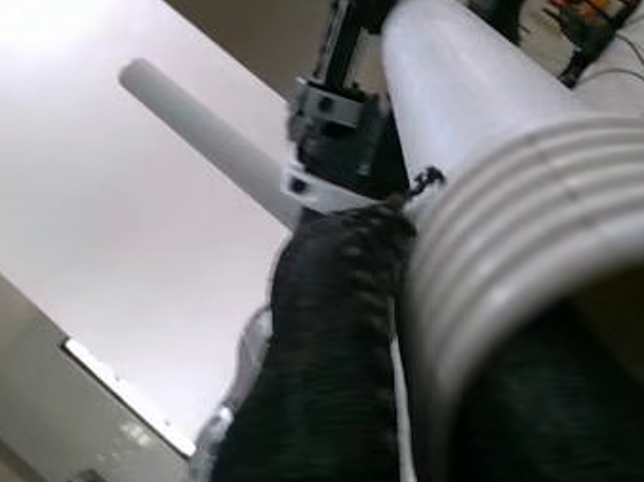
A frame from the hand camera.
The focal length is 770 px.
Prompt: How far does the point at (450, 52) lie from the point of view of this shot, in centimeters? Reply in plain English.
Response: The estimated depth of the point at (450, 52) from the camera is 15.3 cm.

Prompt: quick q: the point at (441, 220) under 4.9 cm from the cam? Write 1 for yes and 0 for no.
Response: 0

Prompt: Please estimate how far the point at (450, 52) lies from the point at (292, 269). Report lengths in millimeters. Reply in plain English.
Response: Measured point to point, the point at (450, 52) and the point at (292, 269) are 90 mm apart.

